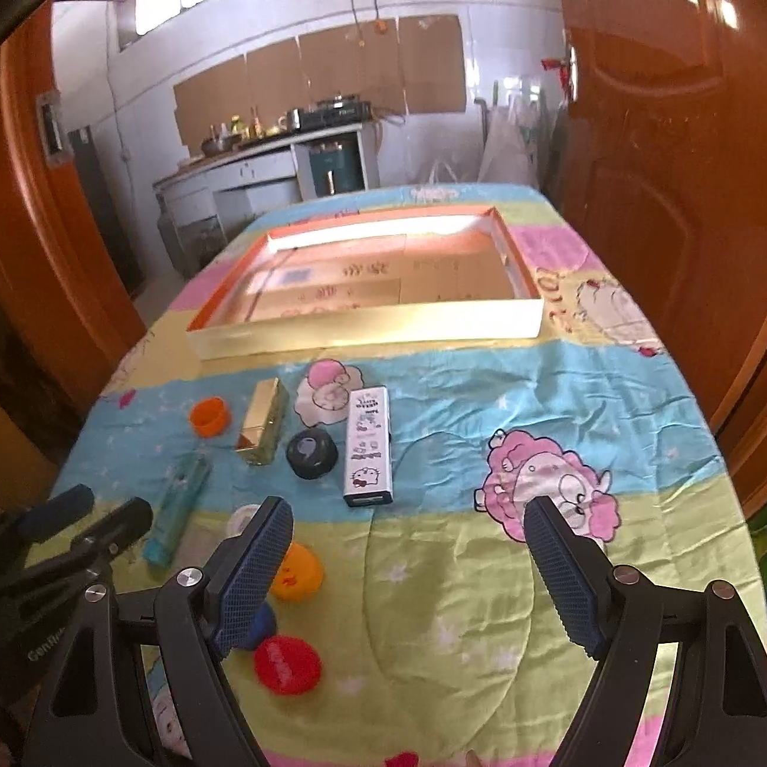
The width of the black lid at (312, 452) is 1.1 inches.
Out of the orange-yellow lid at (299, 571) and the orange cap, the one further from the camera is the orange cap.
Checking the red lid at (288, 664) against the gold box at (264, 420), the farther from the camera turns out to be the gold box.
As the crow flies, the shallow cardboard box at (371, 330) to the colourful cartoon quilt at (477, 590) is 7.6 inches.
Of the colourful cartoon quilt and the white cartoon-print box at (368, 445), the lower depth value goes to the colourful cartoon quilt.
